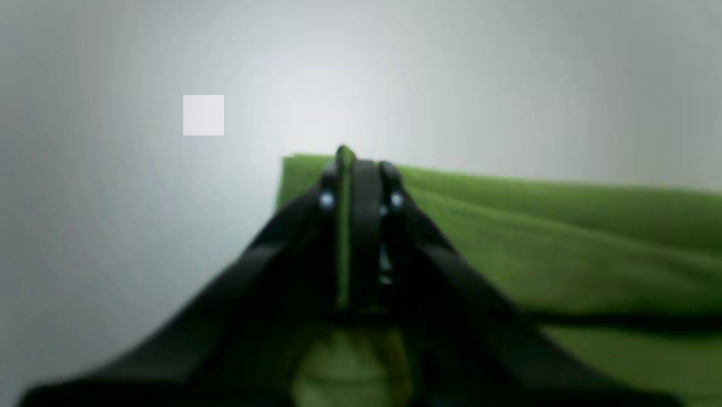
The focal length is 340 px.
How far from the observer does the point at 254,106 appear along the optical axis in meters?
0.154

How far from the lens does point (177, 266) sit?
0.131 meters

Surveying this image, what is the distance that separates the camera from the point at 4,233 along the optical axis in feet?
0.432

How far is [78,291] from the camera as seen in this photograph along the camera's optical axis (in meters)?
0.126

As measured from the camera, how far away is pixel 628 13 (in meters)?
0.181

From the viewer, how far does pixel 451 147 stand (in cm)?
15.3

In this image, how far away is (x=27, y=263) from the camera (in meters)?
0.129

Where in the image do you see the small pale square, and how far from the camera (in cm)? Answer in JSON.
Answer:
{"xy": [203, 116], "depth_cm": 15.2}

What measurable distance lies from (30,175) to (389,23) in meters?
0.176

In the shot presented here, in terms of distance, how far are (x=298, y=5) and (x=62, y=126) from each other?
123mm

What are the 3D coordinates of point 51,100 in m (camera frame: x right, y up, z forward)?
(-0.141, 0.047, 0.152)

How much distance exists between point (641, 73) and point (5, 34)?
1.029 feet

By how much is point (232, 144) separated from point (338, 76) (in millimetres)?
58

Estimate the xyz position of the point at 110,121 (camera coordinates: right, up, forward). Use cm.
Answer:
(-11.2, 3.6, 14.9)

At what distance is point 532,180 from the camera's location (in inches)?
5.94
